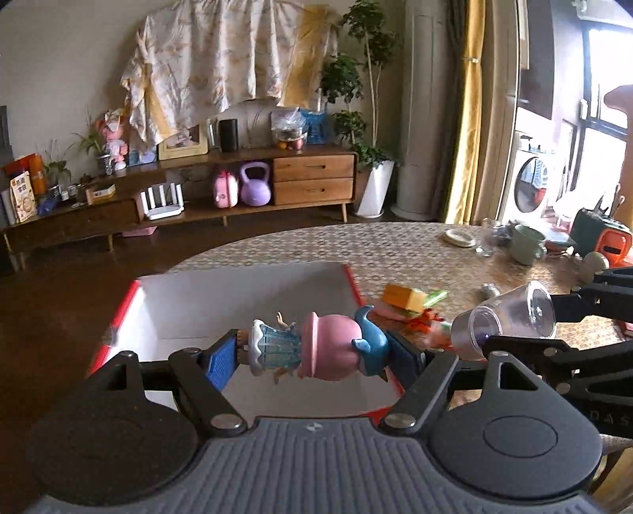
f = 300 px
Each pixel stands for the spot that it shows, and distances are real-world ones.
dist point (383,207) to point (363,388): 2.00 m
point (341,44)/point (363,388) farther from lens: point (341,44)
closest between point (204,172) and point (383,207): point (204,172)
